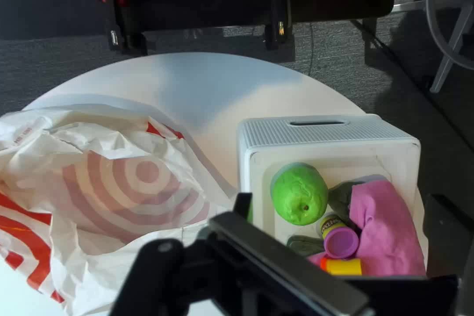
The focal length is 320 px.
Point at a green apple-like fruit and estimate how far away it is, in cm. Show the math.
Location: (299, 193)
Edges: (299, 162), (299, 225)
Size in the image = 225 - 162 = 63 px
Actual size ≈ 8.9 cm
Distance = focal length × actual size / size in the image = 320 × 8.9 / 63 = 45.2 cm
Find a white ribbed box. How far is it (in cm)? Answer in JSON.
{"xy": [330, 132], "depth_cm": 50.4}
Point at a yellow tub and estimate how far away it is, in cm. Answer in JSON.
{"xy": [346, 267], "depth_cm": 45.5}
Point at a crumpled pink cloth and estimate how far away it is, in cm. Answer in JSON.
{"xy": [387, 233], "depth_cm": 44.3}
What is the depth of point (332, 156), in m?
0.470
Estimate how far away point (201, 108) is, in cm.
57.9
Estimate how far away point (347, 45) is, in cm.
127.4
